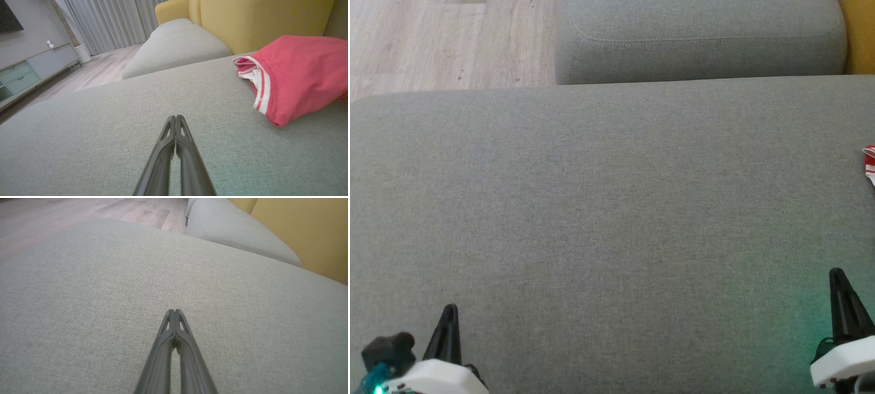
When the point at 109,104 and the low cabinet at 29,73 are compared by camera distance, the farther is the low cabinet at 29,73.
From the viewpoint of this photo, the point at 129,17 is 327.4 cm away.
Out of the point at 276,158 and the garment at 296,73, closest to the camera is the point at 276,158.
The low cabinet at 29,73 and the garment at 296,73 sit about 278.7 cm from each other.
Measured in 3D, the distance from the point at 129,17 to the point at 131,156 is 399.8 cm.
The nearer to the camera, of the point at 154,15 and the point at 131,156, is the point at 131,156.
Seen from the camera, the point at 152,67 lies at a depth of 63.8 cm.
